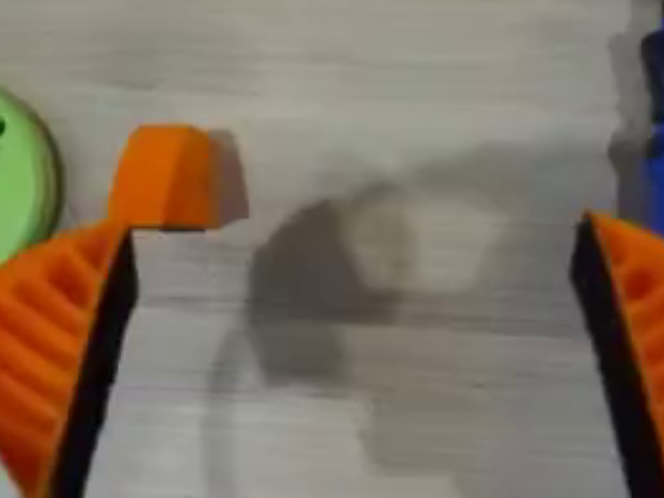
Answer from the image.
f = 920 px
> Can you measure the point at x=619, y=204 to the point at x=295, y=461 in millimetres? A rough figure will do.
168 mm
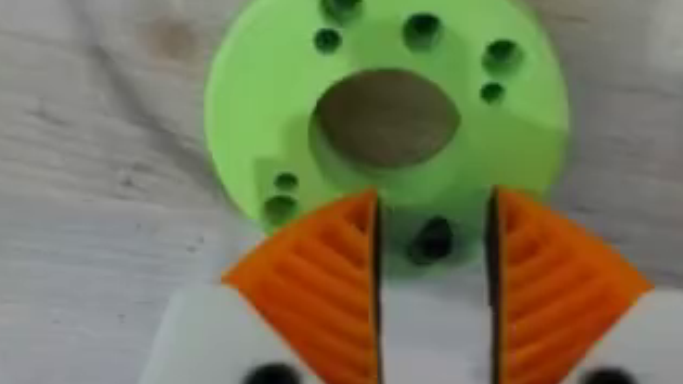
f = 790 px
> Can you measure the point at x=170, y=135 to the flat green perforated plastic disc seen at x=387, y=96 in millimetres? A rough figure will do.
61 mm
